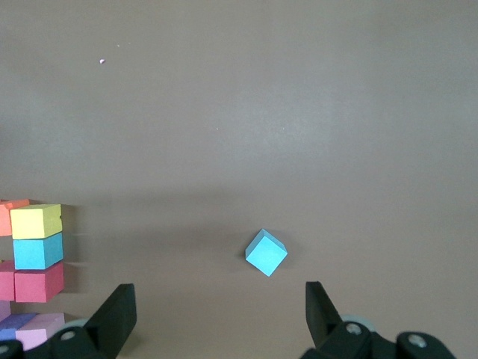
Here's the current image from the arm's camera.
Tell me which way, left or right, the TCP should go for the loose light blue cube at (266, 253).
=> right
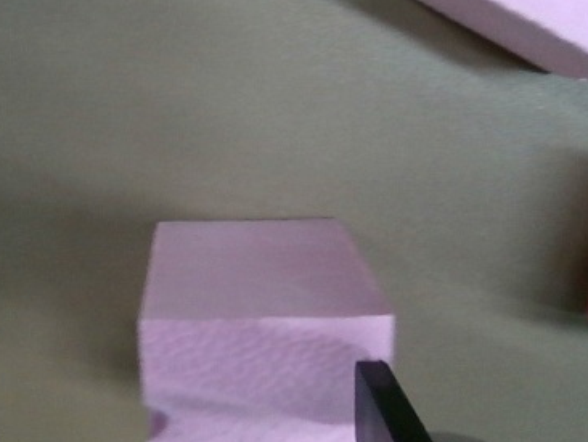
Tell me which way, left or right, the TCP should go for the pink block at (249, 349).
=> right
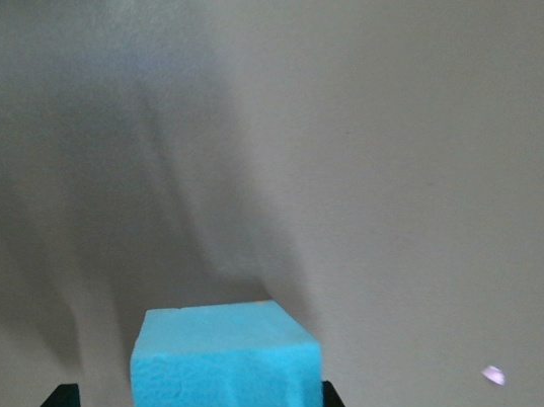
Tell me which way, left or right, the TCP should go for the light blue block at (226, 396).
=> right
